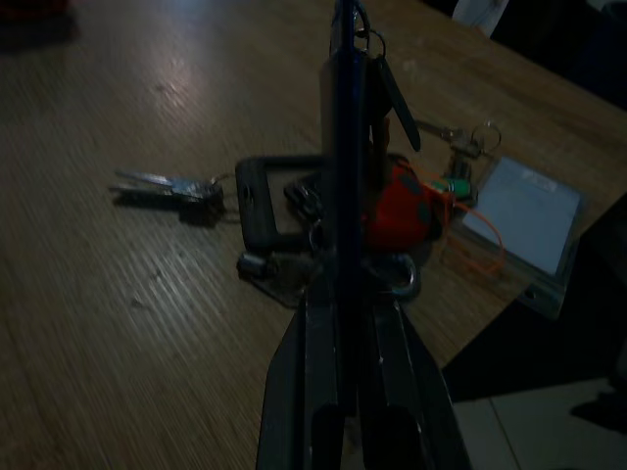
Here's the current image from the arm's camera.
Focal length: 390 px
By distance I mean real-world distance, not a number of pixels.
Straight-line distance, the spot at pixel 240,185 to the spot at pixel 187,331: 3.3 inches.
Between the spot at pixel 235,423 and the red fob at 402,208, the one that lies farther from the camera is the red fob at 402,208.
The distance from the camera to the spot at pixel 51,382 is 5.9 inches.
